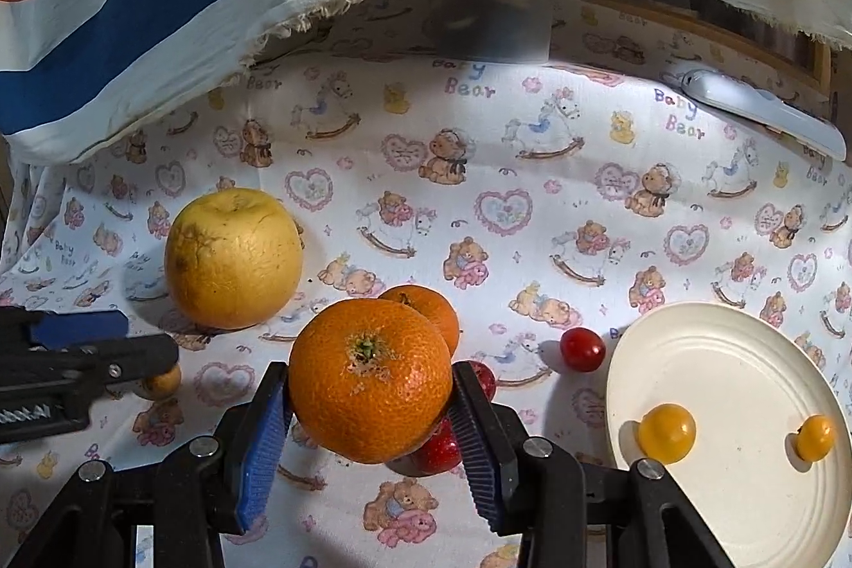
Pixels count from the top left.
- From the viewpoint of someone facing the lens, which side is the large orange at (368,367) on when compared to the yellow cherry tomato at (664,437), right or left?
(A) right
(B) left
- A
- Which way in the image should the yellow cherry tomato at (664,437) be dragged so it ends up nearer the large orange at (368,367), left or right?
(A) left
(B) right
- A
